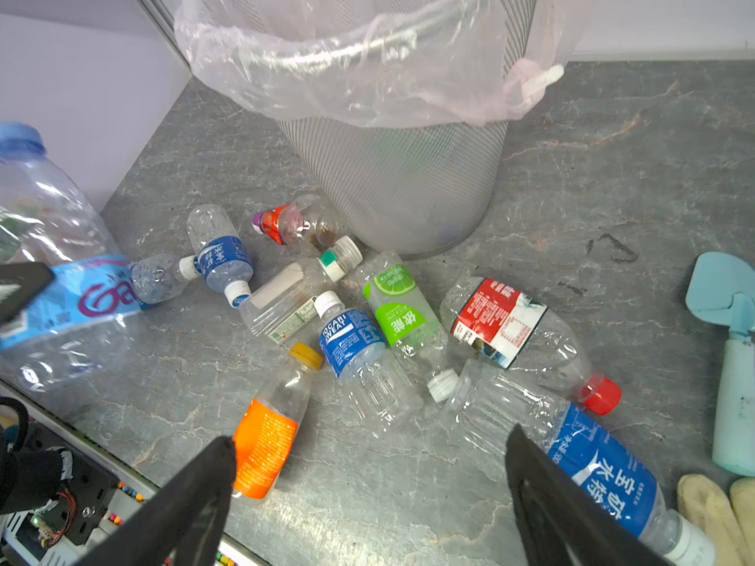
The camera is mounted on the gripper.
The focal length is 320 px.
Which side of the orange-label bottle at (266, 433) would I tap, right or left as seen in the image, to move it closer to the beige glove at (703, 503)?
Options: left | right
left
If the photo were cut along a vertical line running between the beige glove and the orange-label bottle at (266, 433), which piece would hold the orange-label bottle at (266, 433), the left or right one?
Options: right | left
left
